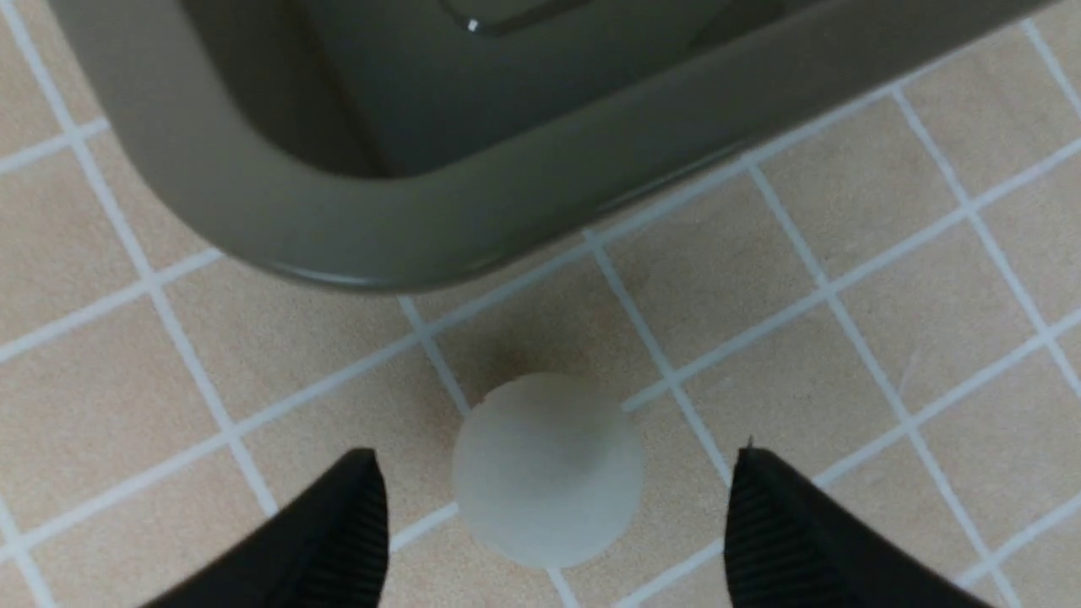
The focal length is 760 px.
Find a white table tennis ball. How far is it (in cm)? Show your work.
Position in the image: (545, 465)
Edges: (548, 373), (548, 567)
Size in pixels = 567 − 373 = 194 px
Physical size ≈ 3.8 cm
Depth = focal length × physical size ÷ size in pixels = 760 × 3.8 ÷ 194 = 14.9 cm
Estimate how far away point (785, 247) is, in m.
0.199
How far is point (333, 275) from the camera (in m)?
0.090
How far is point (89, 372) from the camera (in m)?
0.170
